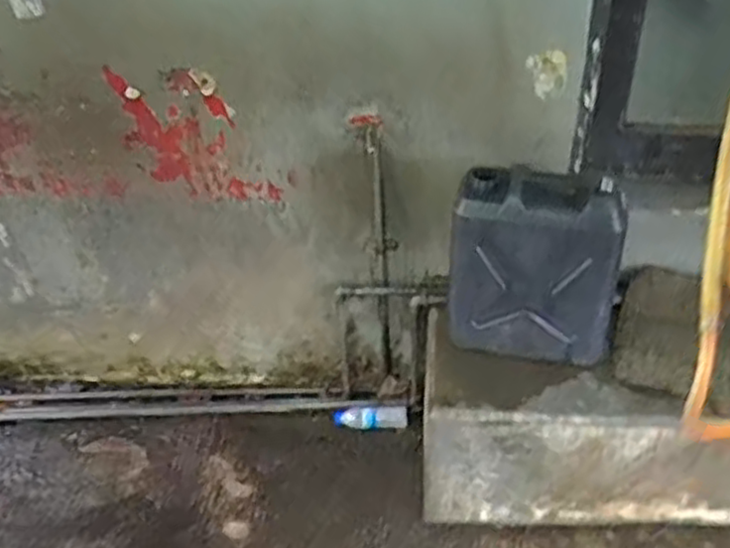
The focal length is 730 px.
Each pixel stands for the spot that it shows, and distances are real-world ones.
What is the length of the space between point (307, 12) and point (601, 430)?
3.234ft

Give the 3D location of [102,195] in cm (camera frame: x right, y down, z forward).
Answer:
(-59.5, -17.9, 165.4)

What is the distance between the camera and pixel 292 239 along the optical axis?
1.696 m

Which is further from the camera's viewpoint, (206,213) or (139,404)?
(139,404)

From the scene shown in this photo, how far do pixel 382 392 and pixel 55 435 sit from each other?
84.6 centimetres

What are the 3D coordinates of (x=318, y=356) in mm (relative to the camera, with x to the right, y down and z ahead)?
(-119, 214, 1887)

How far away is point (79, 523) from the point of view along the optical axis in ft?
5.500

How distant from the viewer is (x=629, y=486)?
1.558 m

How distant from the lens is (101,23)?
1.392m

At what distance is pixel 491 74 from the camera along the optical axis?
4.715 ft

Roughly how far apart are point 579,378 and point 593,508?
325mm

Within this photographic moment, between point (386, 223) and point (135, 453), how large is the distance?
0.853m

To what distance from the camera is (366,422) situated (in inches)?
72.57

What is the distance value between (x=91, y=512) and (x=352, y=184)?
974 millimetres

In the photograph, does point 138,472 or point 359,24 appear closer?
point 359,24

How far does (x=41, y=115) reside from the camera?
5.021 ft

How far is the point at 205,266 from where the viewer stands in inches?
69.30

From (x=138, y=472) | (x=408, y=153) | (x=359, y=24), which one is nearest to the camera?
(x=359, y=24)

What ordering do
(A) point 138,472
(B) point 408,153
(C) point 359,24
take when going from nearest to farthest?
(C) point 359,24, (B) point 408,153, (A) point 138,472

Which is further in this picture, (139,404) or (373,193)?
(139,404)

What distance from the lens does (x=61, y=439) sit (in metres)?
1.858

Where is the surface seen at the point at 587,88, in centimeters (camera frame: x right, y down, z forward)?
(44.1, -36.6, 144.4)

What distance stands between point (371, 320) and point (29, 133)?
873 millimetres
